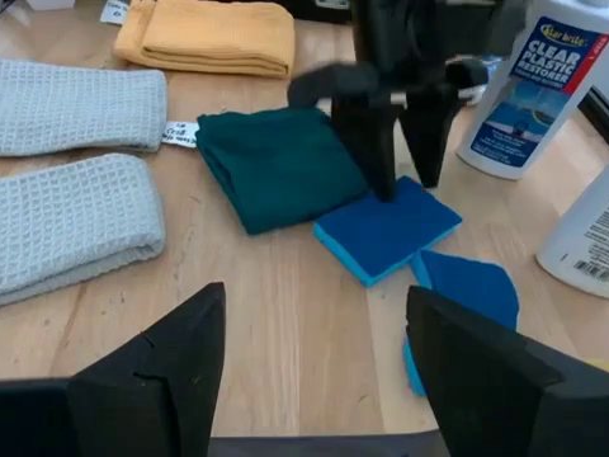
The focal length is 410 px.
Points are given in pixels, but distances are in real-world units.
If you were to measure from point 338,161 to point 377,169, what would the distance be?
0.183ft

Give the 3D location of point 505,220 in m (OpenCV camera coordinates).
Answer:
(0.174, -0.007, 0.367)

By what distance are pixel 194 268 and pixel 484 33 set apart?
0.238 metres

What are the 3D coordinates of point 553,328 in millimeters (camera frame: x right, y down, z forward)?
(174, 70, 297)

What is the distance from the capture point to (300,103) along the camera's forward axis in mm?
269

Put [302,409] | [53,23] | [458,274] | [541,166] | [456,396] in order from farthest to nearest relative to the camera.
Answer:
[53,23] > [541,166] > [458,274] > [302,409] > [456,396]

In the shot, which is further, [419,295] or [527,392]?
[419,295]

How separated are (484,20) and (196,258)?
0.238m

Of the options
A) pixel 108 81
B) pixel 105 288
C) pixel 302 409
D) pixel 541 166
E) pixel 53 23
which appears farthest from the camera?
pixel 53 23

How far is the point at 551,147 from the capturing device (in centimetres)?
45.7

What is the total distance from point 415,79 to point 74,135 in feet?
0.891

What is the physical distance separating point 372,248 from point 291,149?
0.112 metres

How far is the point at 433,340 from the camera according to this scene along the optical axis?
9.2 centimetres

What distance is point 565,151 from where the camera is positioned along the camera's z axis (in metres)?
0.455

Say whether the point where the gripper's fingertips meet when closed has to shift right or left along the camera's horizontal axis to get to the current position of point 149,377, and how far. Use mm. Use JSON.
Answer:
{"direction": "left", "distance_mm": 27}

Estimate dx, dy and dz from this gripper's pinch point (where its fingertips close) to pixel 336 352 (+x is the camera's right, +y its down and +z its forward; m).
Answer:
(0.016, 0.058, 0.149)

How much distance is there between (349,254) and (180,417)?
0.234 metres

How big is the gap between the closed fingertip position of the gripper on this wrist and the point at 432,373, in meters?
0.032

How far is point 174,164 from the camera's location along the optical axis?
1.146 feet

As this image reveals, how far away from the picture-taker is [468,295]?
28.4 cm

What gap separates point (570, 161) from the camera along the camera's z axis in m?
0.443

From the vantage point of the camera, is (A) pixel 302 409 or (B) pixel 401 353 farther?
(B) pixel 401 353

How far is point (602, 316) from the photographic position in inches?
12.23

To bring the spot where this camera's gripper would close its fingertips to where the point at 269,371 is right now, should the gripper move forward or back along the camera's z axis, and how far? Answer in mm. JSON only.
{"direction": "forward", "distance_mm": 134}

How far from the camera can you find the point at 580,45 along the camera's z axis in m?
0.314

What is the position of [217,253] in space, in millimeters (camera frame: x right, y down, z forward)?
(-63, 18, 294)

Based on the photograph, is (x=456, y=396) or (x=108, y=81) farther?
(x=108, y=81)
